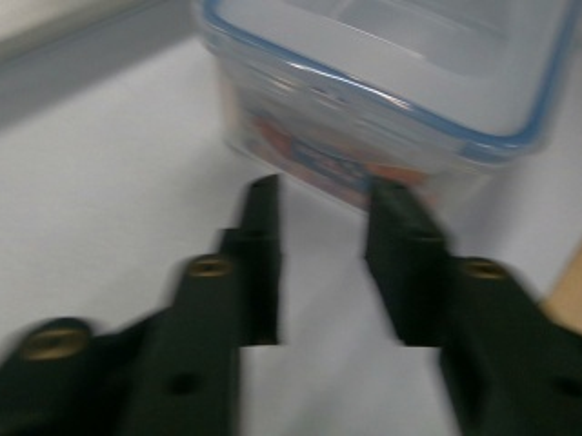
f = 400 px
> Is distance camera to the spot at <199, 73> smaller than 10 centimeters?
no
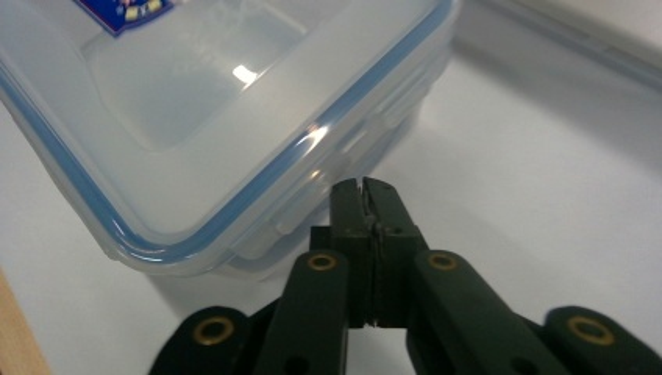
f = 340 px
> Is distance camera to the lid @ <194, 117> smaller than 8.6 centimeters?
no
